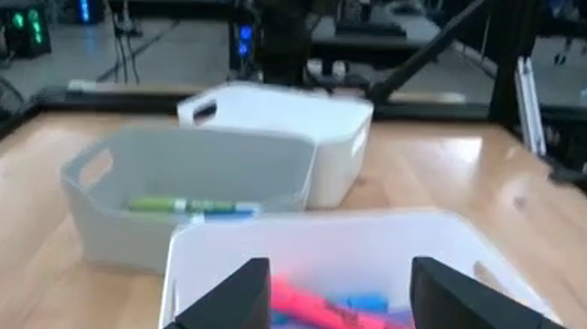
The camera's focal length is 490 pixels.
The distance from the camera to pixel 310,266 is 0.331 m.
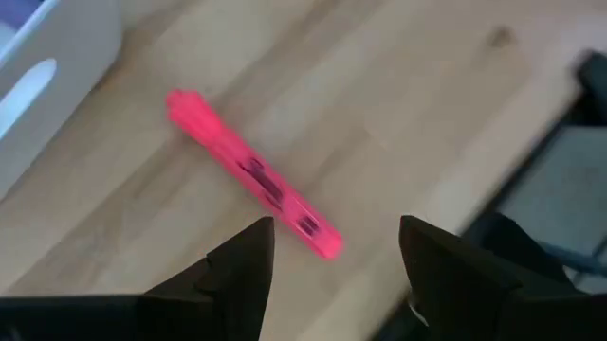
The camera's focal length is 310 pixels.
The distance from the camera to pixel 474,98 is 0.218 m.
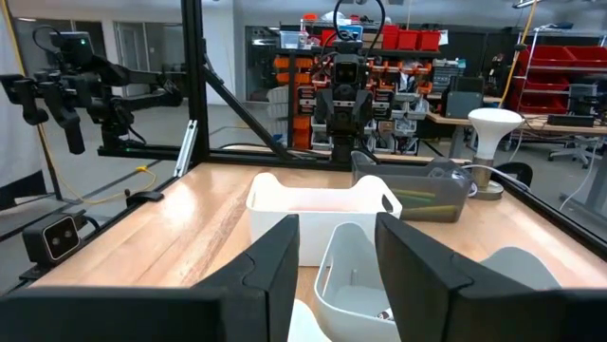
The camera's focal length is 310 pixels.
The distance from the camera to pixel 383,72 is 2.164 m.
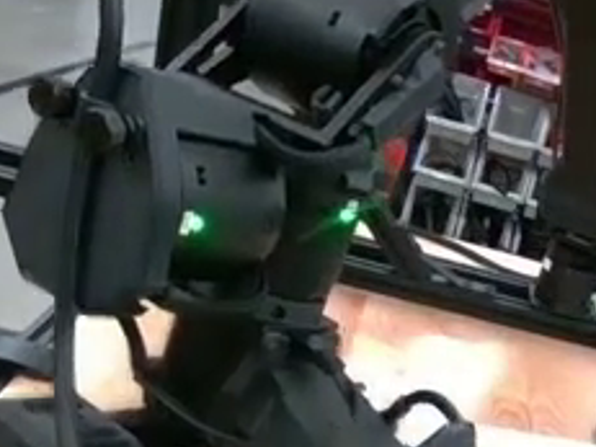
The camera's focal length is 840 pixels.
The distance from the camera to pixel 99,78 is 0.264 m.
